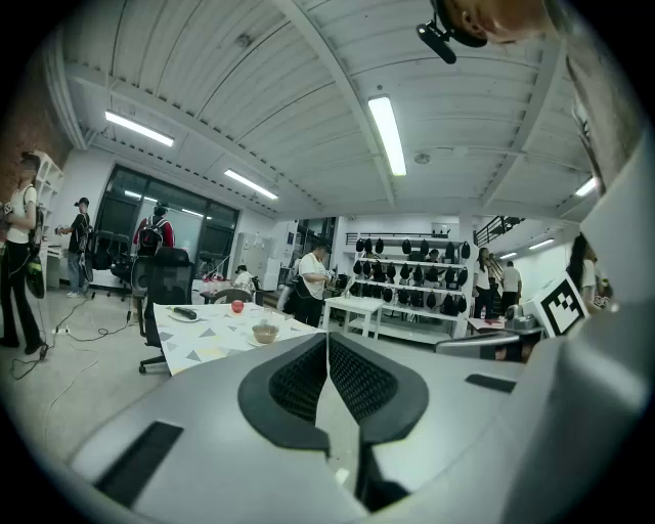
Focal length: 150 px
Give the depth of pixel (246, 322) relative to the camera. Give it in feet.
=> 2.5 feet
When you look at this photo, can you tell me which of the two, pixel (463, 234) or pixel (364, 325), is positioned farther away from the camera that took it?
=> pixel (463, 234)
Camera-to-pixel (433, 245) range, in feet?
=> 7.9 feet
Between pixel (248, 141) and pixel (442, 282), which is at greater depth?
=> pixel (442, 282)
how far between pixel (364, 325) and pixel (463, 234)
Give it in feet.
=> 8.8 feet
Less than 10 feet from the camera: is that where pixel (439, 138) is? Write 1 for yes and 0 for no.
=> 1
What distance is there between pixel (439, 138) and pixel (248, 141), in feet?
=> 9.0 feet
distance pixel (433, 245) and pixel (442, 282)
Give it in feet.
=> 2.3 feet
